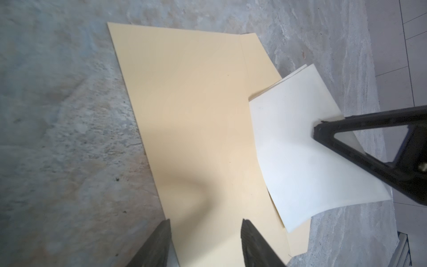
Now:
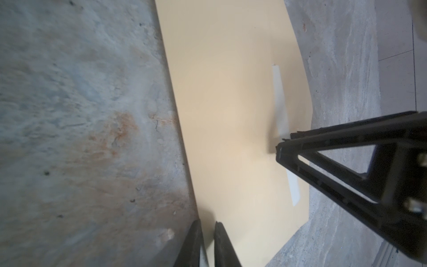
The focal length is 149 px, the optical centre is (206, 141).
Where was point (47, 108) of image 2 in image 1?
[120, 132]
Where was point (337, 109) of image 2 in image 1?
hidden
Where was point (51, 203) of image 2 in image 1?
[120, 202]
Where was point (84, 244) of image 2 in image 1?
[140, 235]
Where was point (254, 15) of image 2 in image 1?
[261, 51]
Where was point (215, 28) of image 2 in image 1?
[231, 65]
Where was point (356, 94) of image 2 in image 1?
[355, 108]
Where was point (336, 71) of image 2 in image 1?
[334, 89]
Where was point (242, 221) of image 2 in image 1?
[256, 224]
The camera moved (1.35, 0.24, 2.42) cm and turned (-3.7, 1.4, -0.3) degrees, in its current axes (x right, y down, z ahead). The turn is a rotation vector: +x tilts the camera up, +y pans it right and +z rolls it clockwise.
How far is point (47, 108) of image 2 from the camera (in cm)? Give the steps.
Same point in image 1: (120, 132)
Lens distortion: small
Without the rotation = (120, 132) rotated by (3.7, -1.4, 0.3) degrees = (115, 122)
Disparity in x = 115 - 47 = 68 px
Pixels from centre = 115 - 206 = -91 px
Depth = (focal length · move right - pixels from centre · move ahead) / disparity = (149 · 1.35 - (-91) · 2.42) / 68 = (201.15 - (-220.22)) / 68 = 421.37 / 68 = 6.2 cm
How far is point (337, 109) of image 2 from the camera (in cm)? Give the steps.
Same point in image 1: hidden, so can't triangulate
Estimated depth ≈ 22.2 cm
